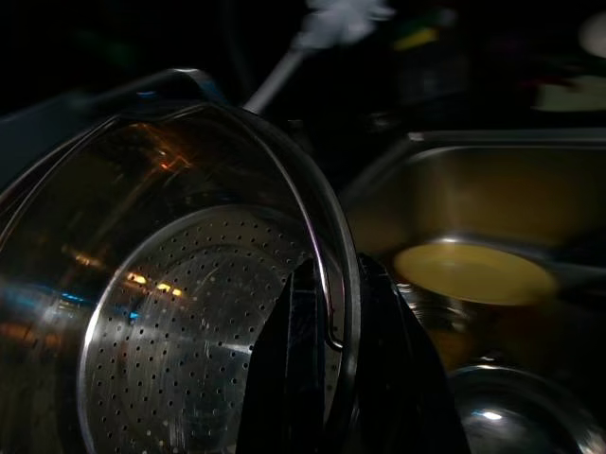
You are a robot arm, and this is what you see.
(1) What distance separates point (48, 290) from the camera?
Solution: That's 16.3 cm.
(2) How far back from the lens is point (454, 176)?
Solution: Estimated at 61.1 cm.
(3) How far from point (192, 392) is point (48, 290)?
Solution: Looks like 7.7 cm.
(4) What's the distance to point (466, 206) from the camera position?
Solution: About 62.6 cm.
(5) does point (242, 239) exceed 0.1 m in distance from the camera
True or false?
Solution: true
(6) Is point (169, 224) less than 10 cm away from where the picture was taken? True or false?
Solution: false
